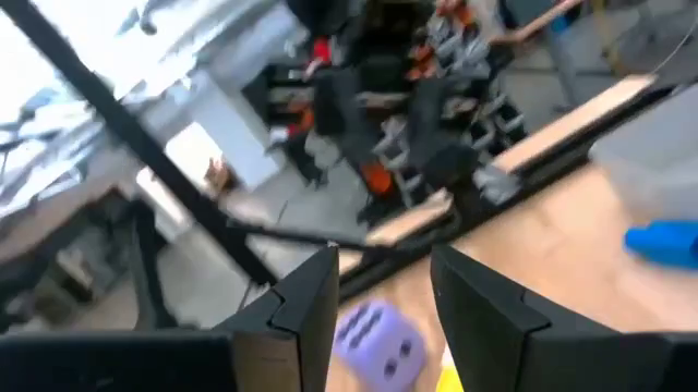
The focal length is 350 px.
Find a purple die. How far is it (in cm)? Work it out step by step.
Location: (378, 342)
Endpoints: (356, 372), (407, 322)
Span in the image = sqrt((407 - 356)**2 + (372 - 322)**2) = 71 px
Actual span ~ 7.8 cm
Distance from the camera = focal length * actual span / span in the image = 350 * 7.8 / 71 = 38.5 cm
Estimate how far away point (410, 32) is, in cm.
27.6
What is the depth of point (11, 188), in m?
4.122
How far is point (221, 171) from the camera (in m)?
5.064
